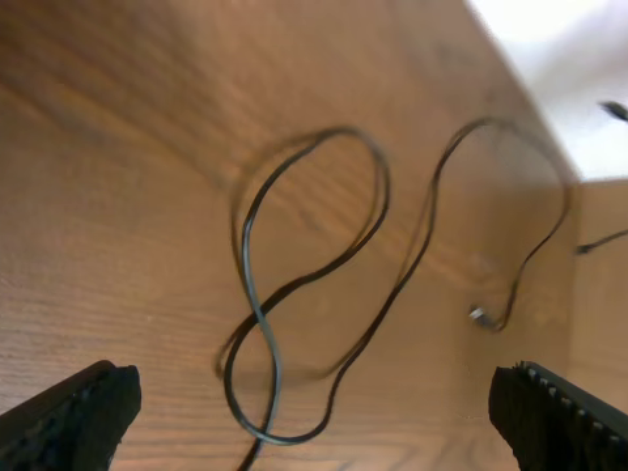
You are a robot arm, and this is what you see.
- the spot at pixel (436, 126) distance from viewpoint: 0.470 m
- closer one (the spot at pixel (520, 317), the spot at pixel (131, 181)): The spot at pixel (131, 181)
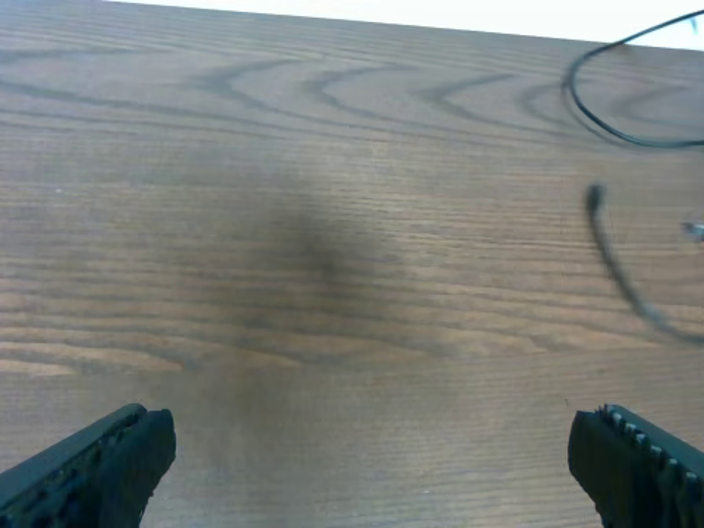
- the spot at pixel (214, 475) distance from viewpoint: 0.279 m
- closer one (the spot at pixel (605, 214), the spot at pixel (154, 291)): The spot at pixel (154, 291)
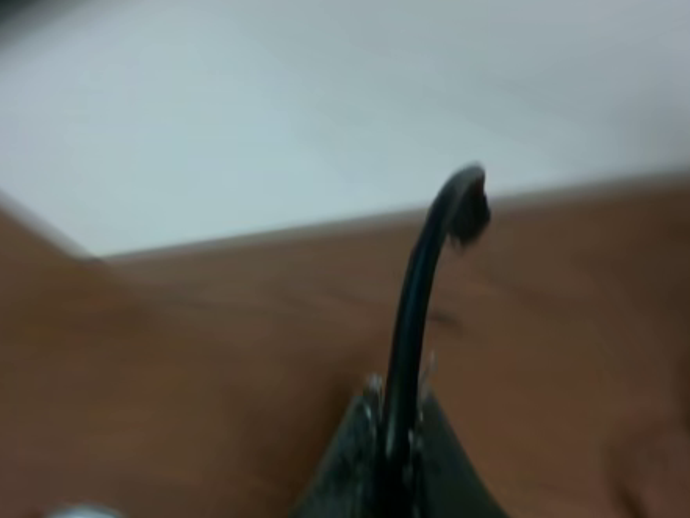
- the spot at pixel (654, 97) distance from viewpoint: 0.423 m
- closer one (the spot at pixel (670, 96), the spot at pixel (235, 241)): The spot at pixel (670, 96)
